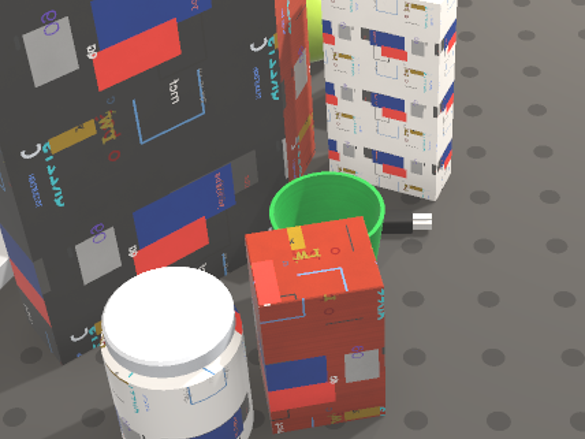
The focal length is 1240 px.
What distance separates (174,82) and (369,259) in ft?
0.564

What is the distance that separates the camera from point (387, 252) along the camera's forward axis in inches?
37.54

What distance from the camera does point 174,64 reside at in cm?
79.6

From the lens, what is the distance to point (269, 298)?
75.2 centimetres

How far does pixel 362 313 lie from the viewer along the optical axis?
0.768 m

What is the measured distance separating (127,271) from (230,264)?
9.5cm

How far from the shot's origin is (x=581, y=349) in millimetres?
873

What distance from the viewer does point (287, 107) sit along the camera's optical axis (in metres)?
0.949

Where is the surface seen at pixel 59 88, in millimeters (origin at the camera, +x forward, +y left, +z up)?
(750, 141, 79)

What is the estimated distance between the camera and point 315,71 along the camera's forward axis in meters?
1.125

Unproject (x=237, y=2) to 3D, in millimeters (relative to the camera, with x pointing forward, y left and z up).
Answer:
(799, 36, 140)

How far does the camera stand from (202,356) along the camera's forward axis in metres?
0.744

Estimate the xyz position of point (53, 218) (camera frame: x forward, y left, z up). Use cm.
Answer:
(80.6, 15.5, 0.1)

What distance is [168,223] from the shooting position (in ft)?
2.870
